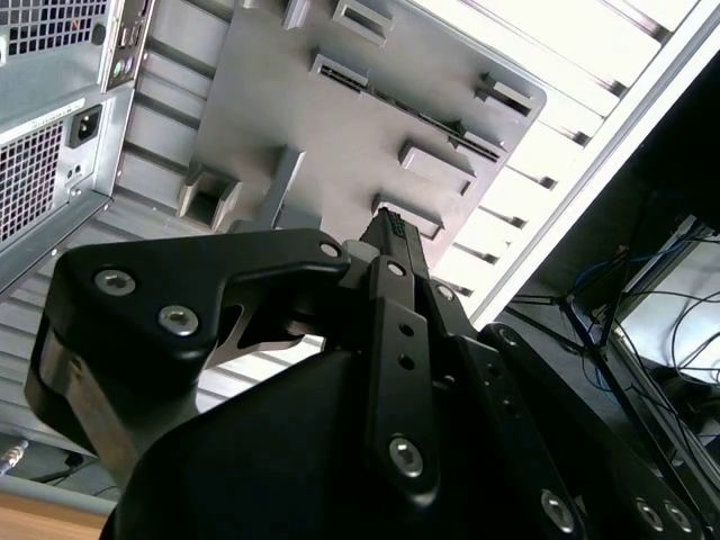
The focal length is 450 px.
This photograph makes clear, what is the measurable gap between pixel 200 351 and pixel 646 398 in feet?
4.52

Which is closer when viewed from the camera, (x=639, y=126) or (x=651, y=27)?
(x=651, y=27)

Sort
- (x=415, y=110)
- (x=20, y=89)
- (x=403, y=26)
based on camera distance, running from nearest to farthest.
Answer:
(x=20, y=89), (x=403, y=26), (x=415, y=110)

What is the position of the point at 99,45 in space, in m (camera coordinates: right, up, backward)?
(-0.140, 0.119, -0.237)

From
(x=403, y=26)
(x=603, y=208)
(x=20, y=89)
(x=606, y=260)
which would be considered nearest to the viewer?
(x=20, y=89)

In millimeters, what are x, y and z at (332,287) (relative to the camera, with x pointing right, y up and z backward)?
(-7, -5, -114)

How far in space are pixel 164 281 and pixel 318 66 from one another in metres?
0.24

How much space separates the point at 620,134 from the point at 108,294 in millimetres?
368

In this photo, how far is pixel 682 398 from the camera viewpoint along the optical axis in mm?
1500

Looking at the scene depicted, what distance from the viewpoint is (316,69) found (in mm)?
281

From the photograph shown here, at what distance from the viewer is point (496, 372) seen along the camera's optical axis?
97 millimetres

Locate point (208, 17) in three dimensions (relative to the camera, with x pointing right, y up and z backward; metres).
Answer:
(-0.099, 0.164, -0.291)

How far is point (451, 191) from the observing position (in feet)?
1.14

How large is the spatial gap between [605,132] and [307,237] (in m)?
0.31

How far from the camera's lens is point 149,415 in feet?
0.23

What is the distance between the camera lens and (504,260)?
39.3 cm

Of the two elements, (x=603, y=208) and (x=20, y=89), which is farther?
(x=603, y=208)

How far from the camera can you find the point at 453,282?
0.41 m

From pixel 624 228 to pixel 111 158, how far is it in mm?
1336

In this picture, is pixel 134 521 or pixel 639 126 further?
pixel 639 126

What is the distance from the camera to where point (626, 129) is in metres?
0.33

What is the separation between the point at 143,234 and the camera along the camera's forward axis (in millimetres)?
380

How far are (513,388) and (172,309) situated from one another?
69 mm
